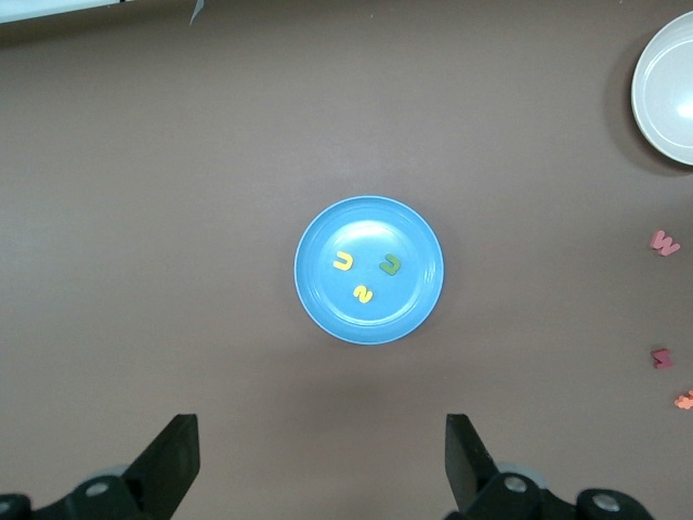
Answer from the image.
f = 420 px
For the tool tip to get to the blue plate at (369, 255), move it 3.7 centimeters to the right, 3.9 centimeters up and 41.4 centimeters forward.
